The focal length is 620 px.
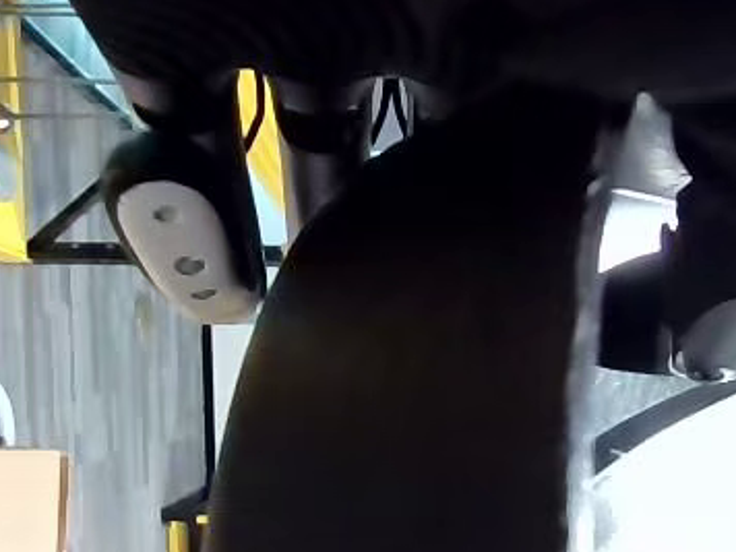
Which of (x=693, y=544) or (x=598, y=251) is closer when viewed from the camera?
(x=598, y=251)

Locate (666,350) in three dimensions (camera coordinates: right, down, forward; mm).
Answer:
(47, 11, 93)

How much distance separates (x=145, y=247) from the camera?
0.356 ft

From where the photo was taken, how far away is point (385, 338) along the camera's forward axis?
6.8 centimetres

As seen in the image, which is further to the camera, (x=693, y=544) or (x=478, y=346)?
(x=693, y=544)

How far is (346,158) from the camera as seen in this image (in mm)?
109

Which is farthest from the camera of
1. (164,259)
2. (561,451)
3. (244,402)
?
(164,259)

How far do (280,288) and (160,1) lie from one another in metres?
0.03

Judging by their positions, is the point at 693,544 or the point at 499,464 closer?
the point at 499,464

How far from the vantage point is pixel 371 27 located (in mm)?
70

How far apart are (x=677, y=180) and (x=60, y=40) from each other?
5.021 ft

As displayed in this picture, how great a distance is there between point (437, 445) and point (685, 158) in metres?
0.04

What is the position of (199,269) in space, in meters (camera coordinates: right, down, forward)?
(-0.028, 0.000, 0.115)

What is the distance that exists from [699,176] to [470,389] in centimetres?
3.3

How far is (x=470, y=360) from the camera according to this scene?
63 mm

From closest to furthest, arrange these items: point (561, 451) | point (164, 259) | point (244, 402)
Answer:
point (561, 451)
point (244, 402)
point (164, 259)

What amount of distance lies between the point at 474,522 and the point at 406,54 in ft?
0.16

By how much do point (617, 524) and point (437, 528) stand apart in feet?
0.24

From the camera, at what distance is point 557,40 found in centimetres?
5.7

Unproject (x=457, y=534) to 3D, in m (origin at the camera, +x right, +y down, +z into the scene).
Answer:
(0.008, 0.025, 0.057)

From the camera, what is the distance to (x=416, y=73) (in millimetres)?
73

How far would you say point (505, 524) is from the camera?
0.182 feet

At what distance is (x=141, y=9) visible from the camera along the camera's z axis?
76 mm
